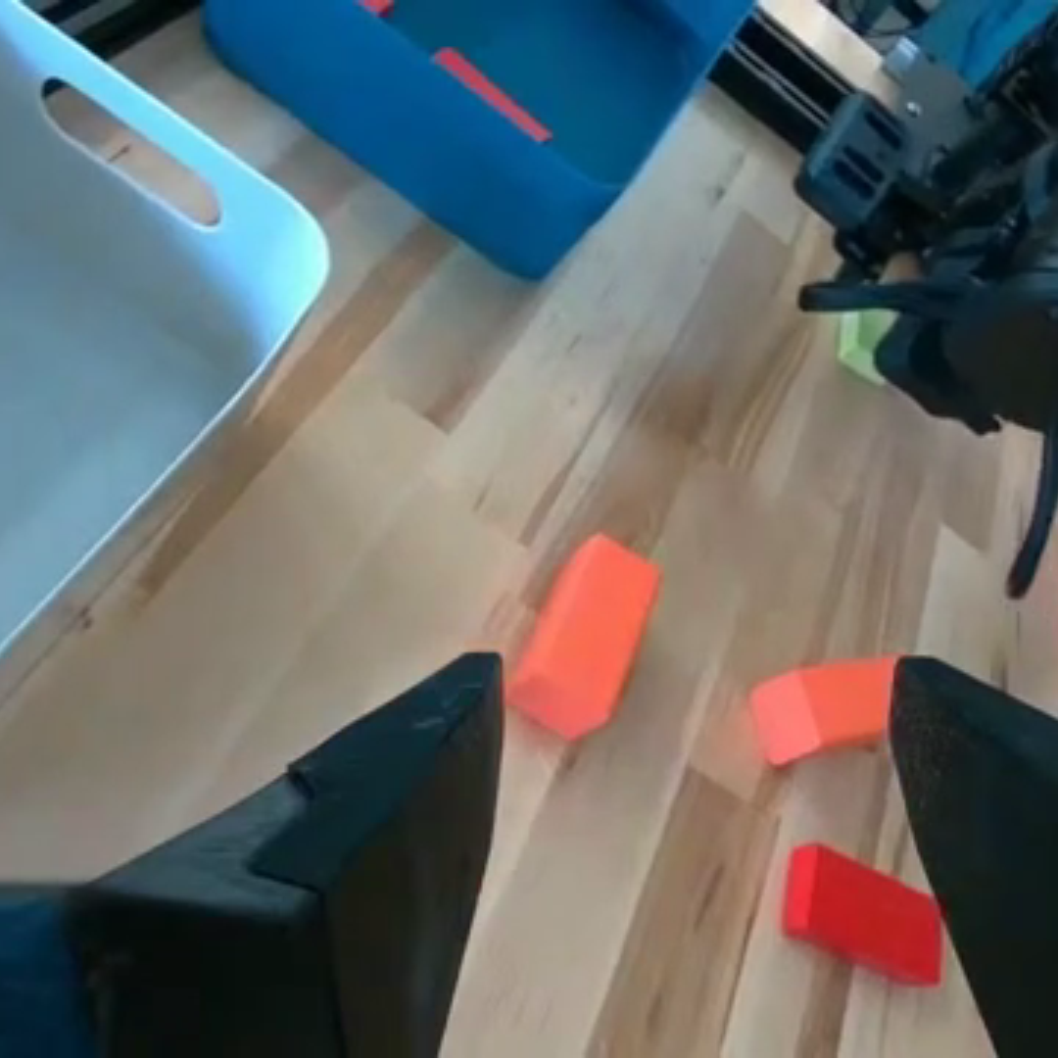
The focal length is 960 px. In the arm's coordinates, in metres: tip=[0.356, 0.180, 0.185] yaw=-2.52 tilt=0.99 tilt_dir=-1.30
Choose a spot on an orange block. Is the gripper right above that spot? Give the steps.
Orange block: at (580, 650)
Going straight down, the gripper lands at: (333, 950)
Offset right in the image ≈ 0.059 m
Offset up in the image ≈ 0.091 m
Image right, in the arm's axes = (cos(yaw), sin(yaw)) = (cos(-2.52), sin(-2.52)) = (-0.813, -0.582)
Image up, in the arm's axes = (-sin(yaw), cos(yaw)) = (0.582, -0.813)
Move = offset right × image right + offset up × image up = 0.059 × (-0.813, -0.582) + 0.091 × (0.582, -0.813) = (0.005, -0.108) m
Goal = tip + move = (0.356, 0.180) + (0.005, -0.108) = (0.361, 0.072) m
Length of the move = √(0.005² + (-0.108)²) = 0.108 m
Lined up (within 0.02 m)? 0.108 ≥ 0.02, so no
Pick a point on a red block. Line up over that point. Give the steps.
Red block: at (862, 912)
Going straight down, the gripper lands at: (333, 950)
Offset right in the image ≈ 0.179 m
Offset up in the image ≈ 0.023 m
Image right, in the arm's axes = (cos(yaw), sin(yaw)) = (cos(-2.52), sin(-2.52)) = (-0.813, -0.582)
Image up, in the arm's axes = (-sin(yaw), cos(yaw)) = (0.582, -0.813)
Move = offset right × image right + offset up × image up = 0.179 × (-0.813, -0.582) + 0.023 × (0.582, -0.813) = (-0.132, -0.123) m
Goal = tip + move = (0.356, 0.180) + (-0.132, -0.123) = (0.224, 0.057) m
Length of the move = √((-0.132)² + (-0.123)²) = 0.180 m
Lined up to begin with (within 0.02 m)? 0.180 ≥ 0.02, so no
